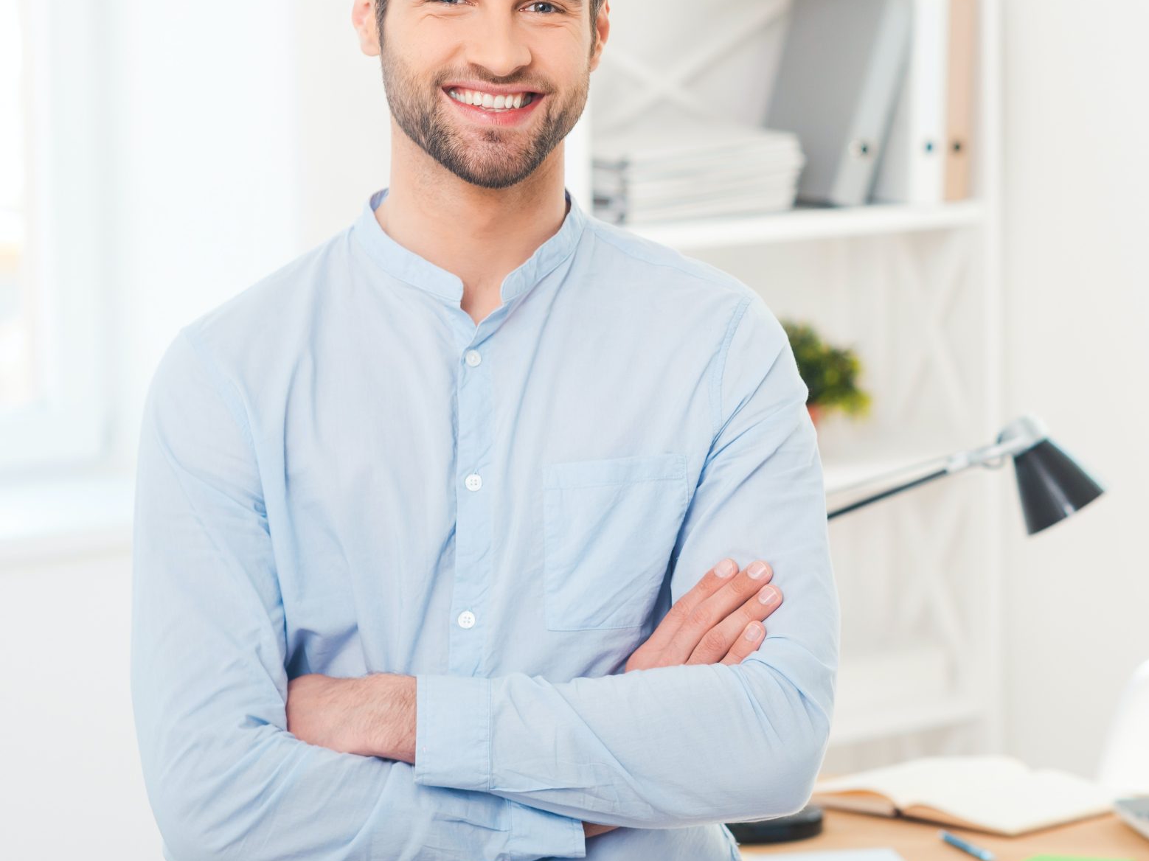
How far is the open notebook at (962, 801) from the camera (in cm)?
482.8
